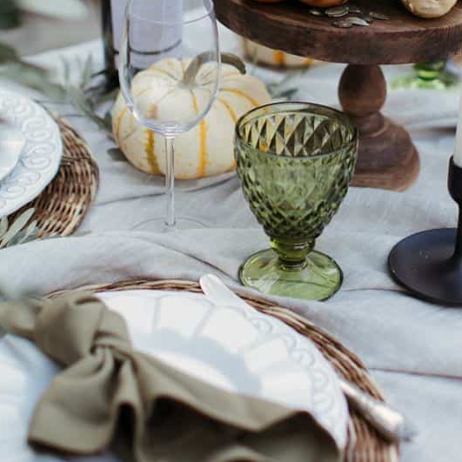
Before the grasp: does the green faceted glass at [295, 192] fit within a 12 centimetres grip aperture?

yes

What's the range from the camera to the wooden cake stand?

135 centimetres

The green faceted glass at [295, 192] length?

15 centimetres

Let me know the depth of the green faceted glass at [295, 192].

128 centimetres

Range to the empty wine glass at [169, 73]?

135 centimetres

